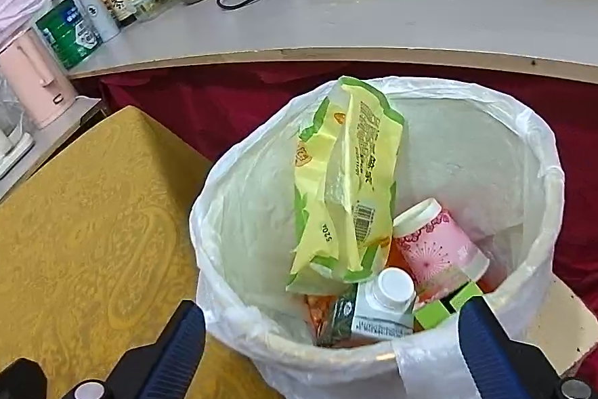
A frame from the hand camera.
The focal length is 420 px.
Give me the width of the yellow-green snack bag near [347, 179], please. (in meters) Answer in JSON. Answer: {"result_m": 0.076}
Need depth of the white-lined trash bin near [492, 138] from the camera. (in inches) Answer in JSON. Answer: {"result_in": 12.0}
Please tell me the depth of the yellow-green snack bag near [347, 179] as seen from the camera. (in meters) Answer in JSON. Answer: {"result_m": 0.281}
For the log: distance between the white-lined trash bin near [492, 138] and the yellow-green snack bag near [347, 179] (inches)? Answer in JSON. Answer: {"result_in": 4.8}
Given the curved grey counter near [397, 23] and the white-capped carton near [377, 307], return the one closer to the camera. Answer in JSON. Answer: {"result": "white-capped carton"}
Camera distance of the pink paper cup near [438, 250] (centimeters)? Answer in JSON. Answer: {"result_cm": 37.1}
